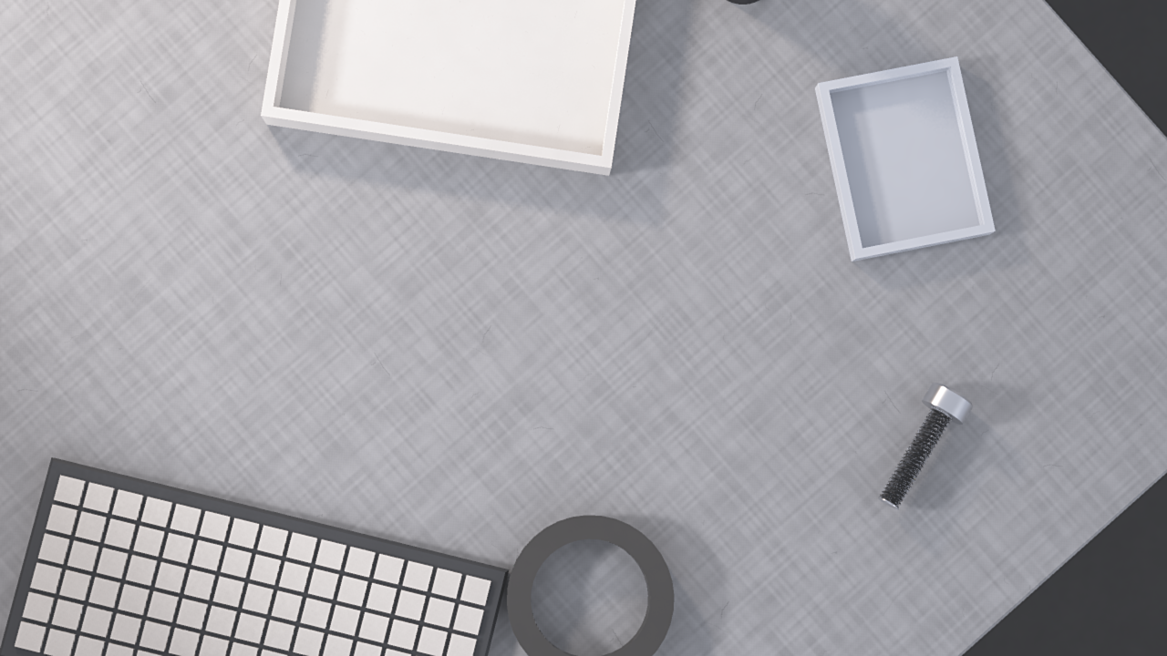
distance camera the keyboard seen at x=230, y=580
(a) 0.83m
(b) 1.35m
b
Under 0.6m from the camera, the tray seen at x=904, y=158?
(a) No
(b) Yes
a
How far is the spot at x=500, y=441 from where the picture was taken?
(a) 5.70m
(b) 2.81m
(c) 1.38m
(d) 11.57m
c
